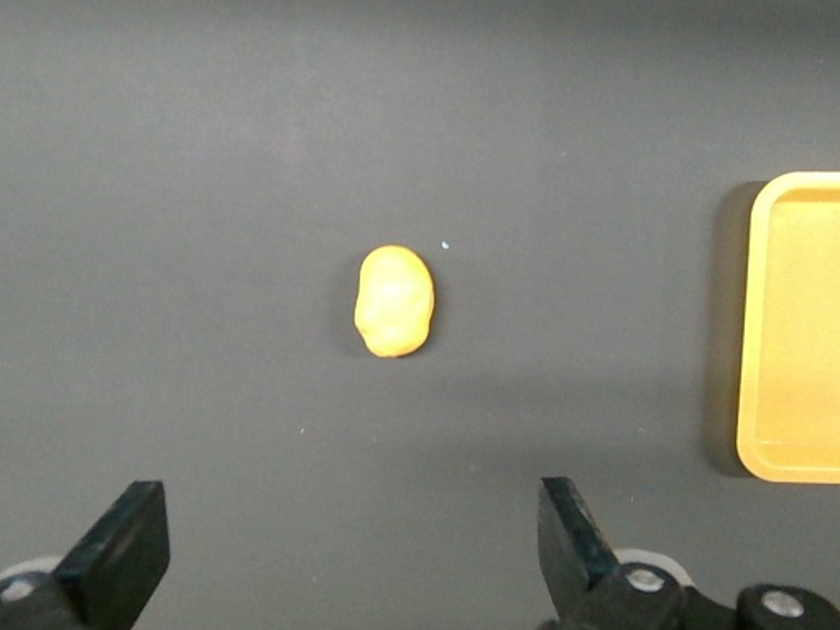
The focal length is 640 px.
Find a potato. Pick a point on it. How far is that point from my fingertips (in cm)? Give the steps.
Where the fingertips would meet: pixel (354, 521), depth ≈ 16.4 cm
Potato: pixel (393, 301), depth ≈ 52.0 cm
Forward = object depth − fingertip depth = 52.0 − 16.4 = 35.6 cm
Right of the fingertips ≈ 0.9 cm
Down from the fingertips ≈ -4.5 cm
Straight-line distance = √(forward² + right² + down²) = √(35.6² + 0.9² + (-4.5)²) = 35.9 cm
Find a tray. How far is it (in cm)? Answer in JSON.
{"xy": [832, 356], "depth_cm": 55.2}
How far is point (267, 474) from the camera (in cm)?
59.4
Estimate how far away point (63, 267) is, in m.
0.585
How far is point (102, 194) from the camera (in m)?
0.576
